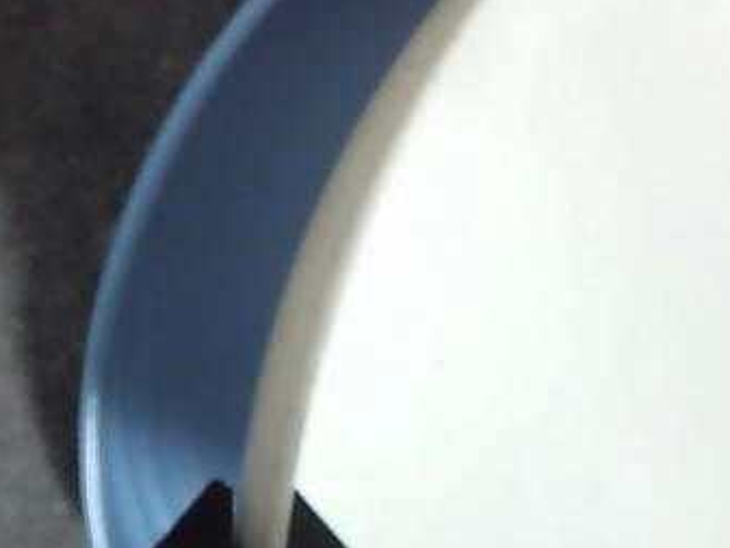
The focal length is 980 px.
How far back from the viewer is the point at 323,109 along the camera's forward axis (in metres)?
0.178

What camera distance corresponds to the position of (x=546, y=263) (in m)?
0.156

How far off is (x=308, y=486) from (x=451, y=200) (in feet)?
0.144

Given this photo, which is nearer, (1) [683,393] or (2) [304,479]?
(2) [304,479]

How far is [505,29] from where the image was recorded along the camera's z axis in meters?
0.130

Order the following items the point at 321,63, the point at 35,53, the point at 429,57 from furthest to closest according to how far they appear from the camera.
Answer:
the point at 321,63
the point at 35,53
the point at 429,57

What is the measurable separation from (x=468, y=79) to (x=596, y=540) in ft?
0.310

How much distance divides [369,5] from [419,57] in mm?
77

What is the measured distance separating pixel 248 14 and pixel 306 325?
0.083 metres

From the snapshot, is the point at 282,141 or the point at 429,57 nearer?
the point at 429,57

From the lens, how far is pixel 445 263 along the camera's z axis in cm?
14.2

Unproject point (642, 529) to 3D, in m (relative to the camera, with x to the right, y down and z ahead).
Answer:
(0.051, 0.048, 0.192)

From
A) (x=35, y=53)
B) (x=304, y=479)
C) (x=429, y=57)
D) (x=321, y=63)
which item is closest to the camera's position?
(x=429, y=57)

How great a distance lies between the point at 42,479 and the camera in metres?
0.174

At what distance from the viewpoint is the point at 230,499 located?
113mm

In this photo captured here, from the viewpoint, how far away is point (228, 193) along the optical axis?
173 millimetres

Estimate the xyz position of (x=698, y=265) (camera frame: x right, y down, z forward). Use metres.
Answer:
(0.059, -0.002, 0.184)

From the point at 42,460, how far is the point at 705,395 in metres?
0.124

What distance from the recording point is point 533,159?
146 millimetres

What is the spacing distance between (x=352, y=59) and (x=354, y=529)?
0.084m

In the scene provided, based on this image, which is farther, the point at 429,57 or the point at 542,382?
the point at 542,382

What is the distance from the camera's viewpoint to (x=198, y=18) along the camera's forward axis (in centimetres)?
16.6

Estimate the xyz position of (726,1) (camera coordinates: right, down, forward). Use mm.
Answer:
(55, -42, 160)
